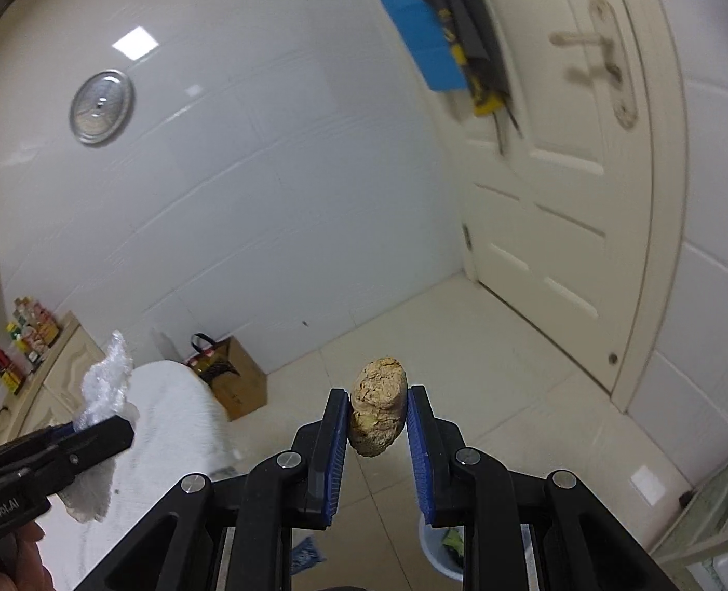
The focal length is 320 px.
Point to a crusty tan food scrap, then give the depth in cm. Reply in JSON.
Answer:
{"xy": [378, 413], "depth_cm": 10.3}

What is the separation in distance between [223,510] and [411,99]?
1.277 m

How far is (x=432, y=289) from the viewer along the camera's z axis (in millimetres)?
1454

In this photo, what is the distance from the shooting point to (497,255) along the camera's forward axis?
3.633ft

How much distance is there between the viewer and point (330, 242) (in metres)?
1.214

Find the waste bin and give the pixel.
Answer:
(441, 558)

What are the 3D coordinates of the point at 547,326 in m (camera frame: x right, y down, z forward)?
(0.629, 0.098, 0.972)

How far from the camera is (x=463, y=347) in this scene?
1.126 meters

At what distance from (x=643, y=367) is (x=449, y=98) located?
0.945 metres

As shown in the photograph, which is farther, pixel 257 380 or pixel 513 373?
pixel 257 380

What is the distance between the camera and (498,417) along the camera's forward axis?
33.69 inches

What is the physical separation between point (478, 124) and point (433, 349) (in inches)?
31.58

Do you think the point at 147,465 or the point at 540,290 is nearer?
the point at 147,465

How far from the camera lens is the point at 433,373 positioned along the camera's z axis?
42.70 inches

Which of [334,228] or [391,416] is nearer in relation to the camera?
[391,416]

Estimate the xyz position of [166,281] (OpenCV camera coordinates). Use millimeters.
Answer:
(-752, -64, 1058)

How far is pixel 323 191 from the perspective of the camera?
43.93 inches

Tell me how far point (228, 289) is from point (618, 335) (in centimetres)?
130.0

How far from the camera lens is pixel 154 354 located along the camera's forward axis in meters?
1.086
